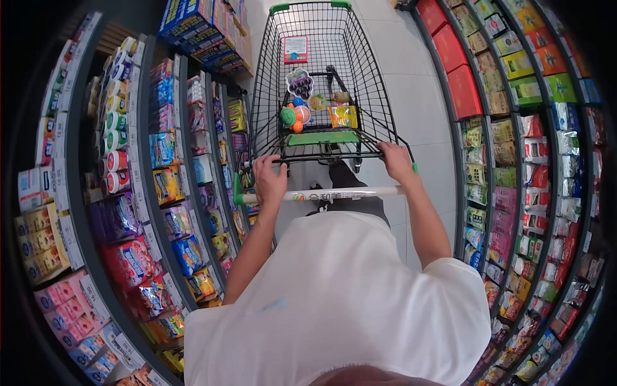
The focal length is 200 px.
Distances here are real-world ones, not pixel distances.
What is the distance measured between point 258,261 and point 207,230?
1.252 feet

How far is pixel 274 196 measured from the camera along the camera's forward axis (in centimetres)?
45.7

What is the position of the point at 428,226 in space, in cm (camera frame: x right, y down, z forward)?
(26.5, 6.2, 39.0)

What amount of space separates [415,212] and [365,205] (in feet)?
0.802

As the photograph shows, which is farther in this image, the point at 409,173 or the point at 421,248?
the point at 409,173

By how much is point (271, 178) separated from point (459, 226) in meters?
1.569

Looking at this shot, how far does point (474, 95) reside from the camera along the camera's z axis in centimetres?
83.7

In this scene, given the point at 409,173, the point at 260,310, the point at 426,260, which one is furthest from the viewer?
the point at 409,173

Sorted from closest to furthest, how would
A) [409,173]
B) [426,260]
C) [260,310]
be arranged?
[260,310] < [426,260] < [409,173]

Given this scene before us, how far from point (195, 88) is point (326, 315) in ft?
3.128

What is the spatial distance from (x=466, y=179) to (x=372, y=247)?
137.1cm

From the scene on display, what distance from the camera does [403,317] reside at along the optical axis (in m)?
0.172

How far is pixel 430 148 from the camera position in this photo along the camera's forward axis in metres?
1.185

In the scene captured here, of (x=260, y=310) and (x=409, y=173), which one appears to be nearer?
(x=260, y=310)

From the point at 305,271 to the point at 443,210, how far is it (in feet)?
4.683

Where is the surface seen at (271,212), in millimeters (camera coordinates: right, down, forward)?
(-92, 30, 452)

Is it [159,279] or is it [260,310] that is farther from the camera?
[159,279]

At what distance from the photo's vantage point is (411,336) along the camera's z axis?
150 mm

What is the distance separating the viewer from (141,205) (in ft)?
1.205

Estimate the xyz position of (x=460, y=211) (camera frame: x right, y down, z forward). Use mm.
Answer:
(1200, 93, 1270)

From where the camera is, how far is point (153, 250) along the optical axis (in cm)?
38.7

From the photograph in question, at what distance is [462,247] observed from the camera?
4.128 ft

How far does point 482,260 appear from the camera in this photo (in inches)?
39.96
